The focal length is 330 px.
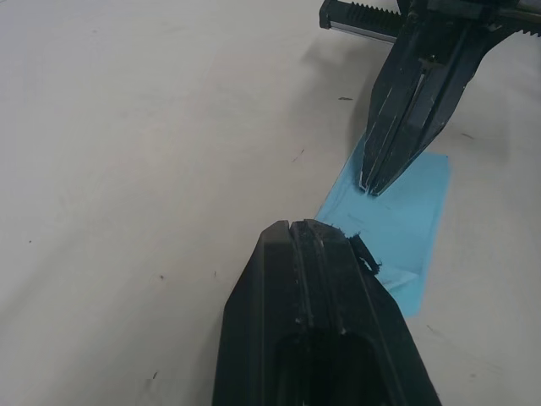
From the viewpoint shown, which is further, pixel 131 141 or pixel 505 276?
pixel 131 141

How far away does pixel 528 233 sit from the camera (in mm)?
126

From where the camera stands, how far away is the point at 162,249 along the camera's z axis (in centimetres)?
11.7

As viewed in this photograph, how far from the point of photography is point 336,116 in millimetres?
163

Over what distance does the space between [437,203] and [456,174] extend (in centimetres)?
2.1

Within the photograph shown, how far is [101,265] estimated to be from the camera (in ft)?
0.369

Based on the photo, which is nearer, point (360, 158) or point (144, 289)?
point (144, 289)

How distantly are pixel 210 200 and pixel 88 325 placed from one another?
0.189 feet

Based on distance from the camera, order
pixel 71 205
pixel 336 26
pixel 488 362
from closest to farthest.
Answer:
1. pixel 488 362
2. pixel 71 205
3. pixel 336 26

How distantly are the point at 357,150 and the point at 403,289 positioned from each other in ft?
0.210

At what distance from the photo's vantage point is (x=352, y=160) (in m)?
0.141

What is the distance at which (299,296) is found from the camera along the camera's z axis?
61mm

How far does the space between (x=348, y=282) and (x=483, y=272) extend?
0.079 meters

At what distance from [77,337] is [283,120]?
120mm

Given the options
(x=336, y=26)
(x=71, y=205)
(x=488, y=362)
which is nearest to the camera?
(x=488, y=362)

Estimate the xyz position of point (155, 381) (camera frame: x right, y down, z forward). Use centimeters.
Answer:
(-3.2, 5.0, 9.2)

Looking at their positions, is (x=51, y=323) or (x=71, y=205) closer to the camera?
(x=51, y=323)

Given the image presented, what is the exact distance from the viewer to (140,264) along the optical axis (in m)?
0.113

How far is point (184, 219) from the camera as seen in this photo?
124mm

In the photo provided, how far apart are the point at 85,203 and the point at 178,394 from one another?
0.260 feet

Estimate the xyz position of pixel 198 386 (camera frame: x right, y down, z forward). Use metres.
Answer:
(-0.020, 0.051, 0.091)

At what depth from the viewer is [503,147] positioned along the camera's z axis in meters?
0.153

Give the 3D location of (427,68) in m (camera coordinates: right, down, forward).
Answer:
(0.059, -0.051, 0.124)
